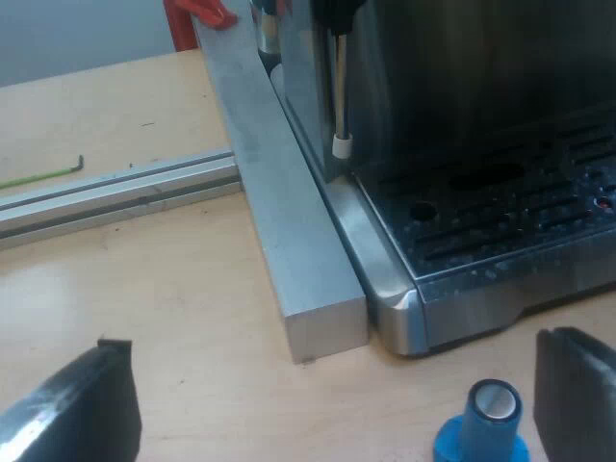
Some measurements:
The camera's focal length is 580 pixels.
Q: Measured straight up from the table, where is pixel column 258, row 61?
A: 49 millimeters.
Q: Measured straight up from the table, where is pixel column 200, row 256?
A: 0 millimeters.
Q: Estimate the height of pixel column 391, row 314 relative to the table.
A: 45 millimeters.
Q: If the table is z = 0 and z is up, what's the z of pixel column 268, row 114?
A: 49 millimeters.
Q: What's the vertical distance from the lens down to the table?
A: 323 millimeters.
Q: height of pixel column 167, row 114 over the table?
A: 0 millimeters.
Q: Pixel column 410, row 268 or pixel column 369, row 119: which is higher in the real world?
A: Pixel column 369, row 119.
